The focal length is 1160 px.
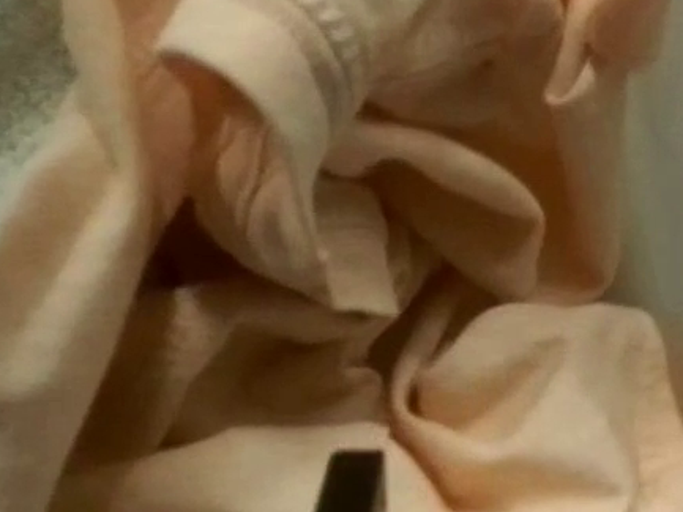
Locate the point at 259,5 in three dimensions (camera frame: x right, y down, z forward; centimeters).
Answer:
(-1.1, -3.5, 16.9)

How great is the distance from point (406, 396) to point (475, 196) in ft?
0.140

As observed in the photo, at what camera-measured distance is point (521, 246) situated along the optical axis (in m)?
0.224

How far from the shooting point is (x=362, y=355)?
22.8 centimetres

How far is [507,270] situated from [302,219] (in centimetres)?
5.7

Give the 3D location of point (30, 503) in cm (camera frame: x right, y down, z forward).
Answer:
(-4.9, 4.0, 19.0)

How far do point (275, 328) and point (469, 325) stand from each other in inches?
1.61

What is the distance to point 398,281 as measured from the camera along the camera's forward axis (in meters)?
0.220

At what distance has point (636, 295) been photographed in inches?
10.90

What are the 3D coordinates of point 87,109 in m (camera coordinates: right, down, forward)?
(-0.039, -0.023, 0.188)

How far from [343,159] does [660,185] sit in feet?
0.276

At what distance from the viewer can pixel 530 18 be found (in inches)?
8.10

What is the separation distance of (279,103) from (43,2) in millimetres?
54

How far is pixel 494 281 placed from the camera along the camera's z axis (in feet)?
0.751

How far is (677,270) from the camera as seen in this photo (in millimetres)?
253

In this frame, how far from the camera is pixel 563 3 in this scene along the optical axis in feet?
0.695

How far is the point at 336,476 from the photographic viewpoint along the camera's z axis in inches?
5.71
